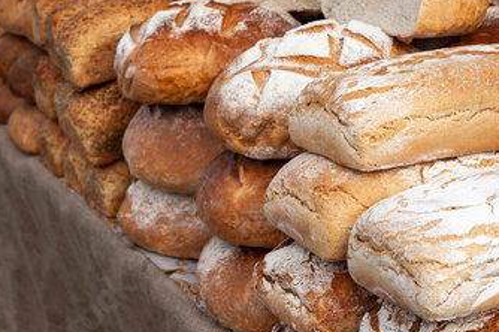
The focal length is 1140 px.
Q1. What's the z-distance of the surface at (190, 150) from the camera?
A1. 1.332 metres

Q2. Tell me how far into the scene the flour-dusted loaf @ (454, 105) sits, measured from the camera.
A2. 1.009 metres

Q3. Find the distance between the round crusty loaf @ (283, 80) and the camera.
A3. 1.153 metres

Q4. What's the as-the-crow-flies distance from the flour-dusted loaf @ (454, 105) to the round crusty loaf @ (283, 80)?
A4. 0.213 metres

